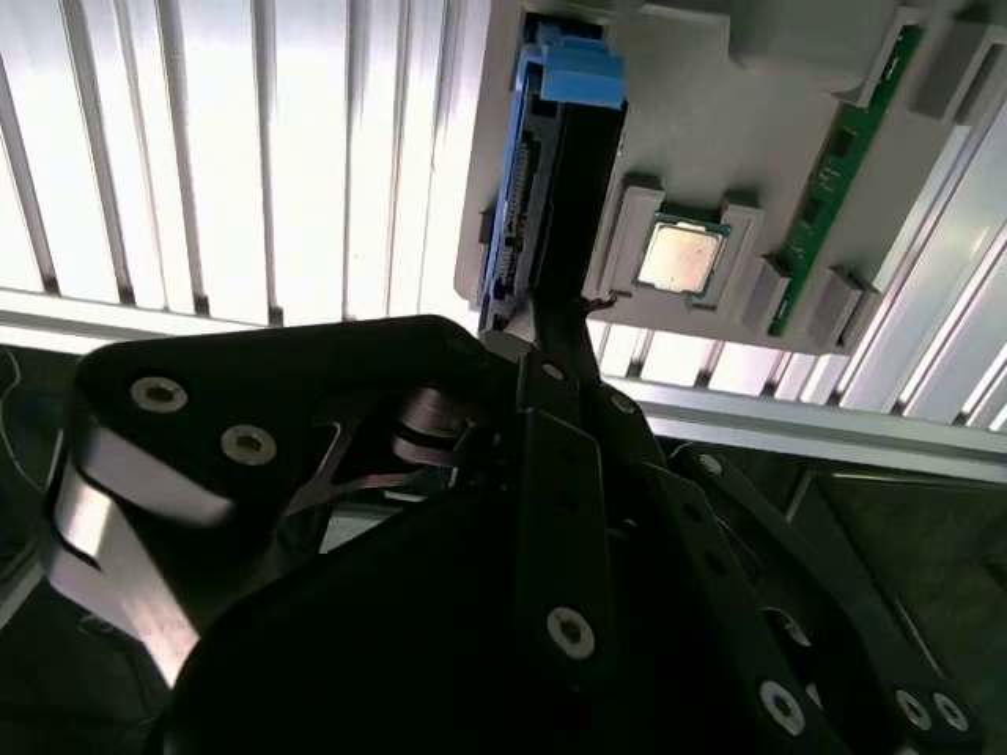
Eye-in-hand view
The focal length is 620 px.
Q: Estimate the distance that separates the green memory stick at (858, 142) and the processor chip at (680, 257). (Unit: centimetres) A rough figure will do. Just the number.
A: 8
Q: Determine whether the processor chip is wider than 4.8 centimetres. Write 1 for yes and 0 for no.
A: 0
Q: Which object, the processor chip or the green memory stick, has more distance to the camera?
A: processor chip
